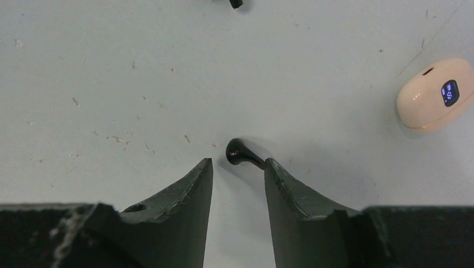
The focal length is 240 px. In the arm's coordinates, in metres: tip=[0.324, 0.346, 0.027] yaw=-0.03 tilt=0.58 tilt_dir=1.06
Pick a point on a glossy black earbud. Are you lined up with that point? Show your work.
Glossy black earbud: at (239, 154)
Where the gripper would land: (234, 157)
Offset right in the image ≈ 0.003 m
Offset up in the image ≈ 0.001 m
Image right, in the arm's axes = (cos(yaw), sin(yaw)) = (cos(-0.03), sin(-0.03)) = (1.000, -0.030)
Image up, in the arm's axes = (-sin(yaw), cos(yaw)) = (0.030, 1.000)
Move = offset right × image right + offset up × image up = 0.003 × (1.000, -0.030) + 0.001 × (0.030, 1.000) = (0.003, 0.001) m
Target = tip + move = (0.324, 0.346) + (0.003, 0.001) = (0.327, 0.347) m
Length of the move = √(0.003² + 0.001²) = 0.003 m
Lined up (within 0.02 m)? 0.003 < 0.02, so yes
